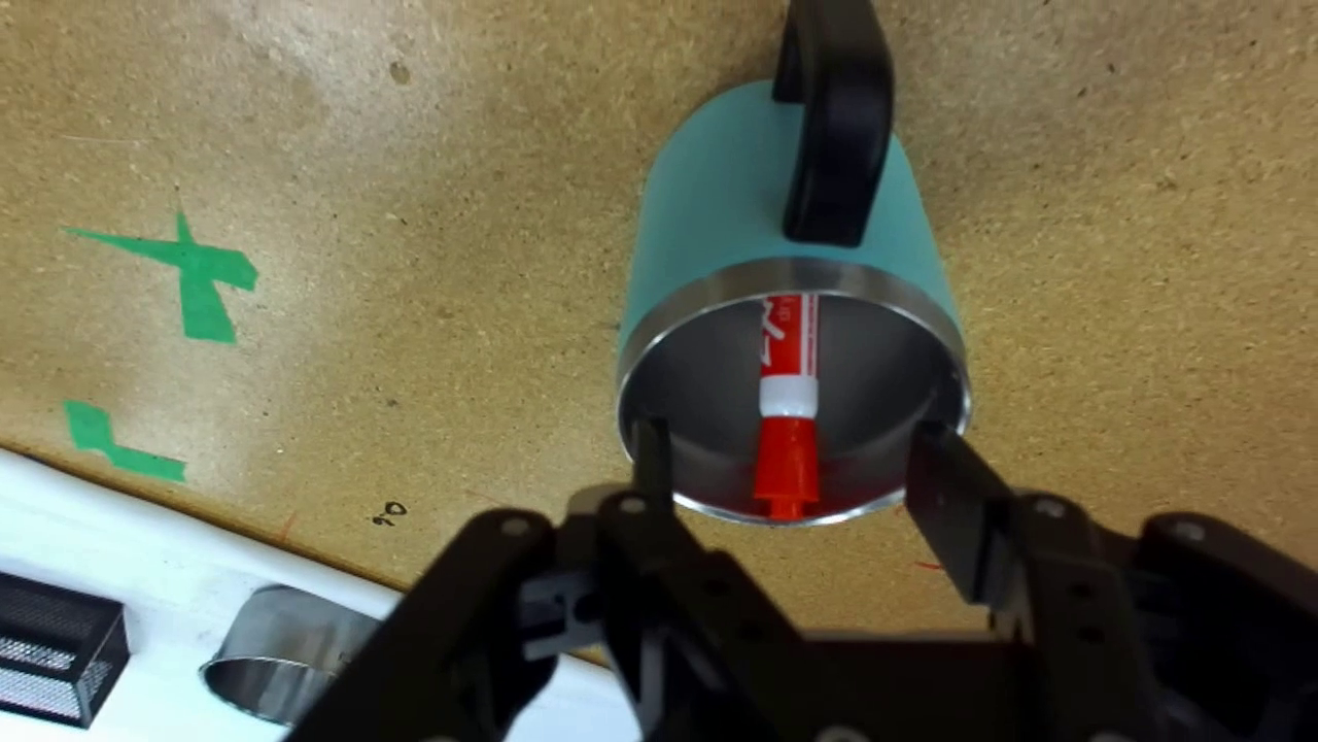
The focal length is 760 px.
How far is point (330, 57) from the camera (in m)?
0.25
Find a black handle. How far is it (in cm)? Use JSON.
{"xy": [835, 63], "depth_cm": 14.9}
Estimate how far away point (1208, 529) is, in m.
0.12
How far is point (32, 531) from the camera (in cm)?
48.1
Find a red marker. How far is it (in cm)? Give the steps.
Location: (789, 328)
Opposite edges: (760, 407), (817, 407)
Span in the image = 817 - 760 = 57 px
Actual span ≈ 1.6 cm
Distance from the camera = focal length × actual span / span in the image = 760 × 1.6 / 57 = 21.3 cm
